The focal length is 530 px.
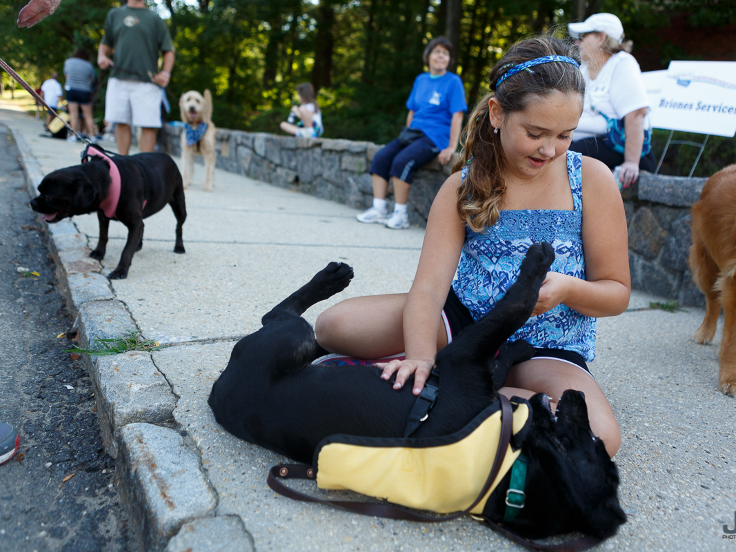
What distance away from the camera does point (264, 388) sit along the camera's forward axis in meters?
1.54

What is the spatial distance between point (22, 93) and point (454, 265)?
60.4 metres

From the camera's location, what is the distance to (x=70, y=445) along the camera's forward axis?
5.92 ft

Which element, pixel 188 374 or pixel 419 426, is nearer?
pixel 419 426

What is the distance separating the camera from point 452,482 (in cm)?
126

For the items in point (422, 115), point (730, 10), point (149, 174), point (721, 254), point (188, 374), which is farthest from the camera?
point (730, 10)

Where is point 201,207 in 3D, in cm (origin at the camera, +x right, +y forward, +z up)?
(-181, 585, 74)

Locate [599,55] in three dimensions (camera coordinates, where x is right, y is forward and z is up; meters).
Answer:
(1.49, 3.40, 1.42)

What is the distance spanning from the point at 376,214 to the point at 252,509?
4.68m

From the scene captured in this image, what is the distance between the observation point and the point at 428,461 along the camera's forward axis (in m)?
1.27

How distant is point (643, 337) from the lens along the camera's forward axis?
116 inches

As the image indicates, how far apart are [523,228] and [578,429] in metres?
0.78

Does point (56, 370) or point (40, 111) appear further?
point (40, 111)

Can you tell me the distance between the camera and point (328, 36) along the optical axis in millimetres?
18287

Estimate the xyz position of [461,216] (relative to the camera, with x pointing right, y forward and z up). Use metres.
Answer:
(0.34, 1.92, 0.22)

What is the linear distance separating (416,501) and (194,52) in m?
20.7

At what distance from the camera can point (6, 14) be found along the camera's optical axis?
61.7 feet

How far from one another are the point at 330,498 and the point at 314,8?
1937cm

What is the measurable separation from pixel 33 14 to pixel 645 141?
390cm

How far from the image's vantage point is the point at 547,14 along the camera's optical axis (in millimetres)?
13013

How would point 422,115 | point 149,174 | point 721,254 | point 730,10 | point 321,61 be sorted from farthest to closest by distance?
point 321,61 > point 730,10 > point 422,115 > point 149,174 > point 721,254

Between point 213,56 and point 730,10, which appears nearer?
point 730,10

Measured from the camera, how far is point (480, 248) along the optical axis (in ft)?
6.39
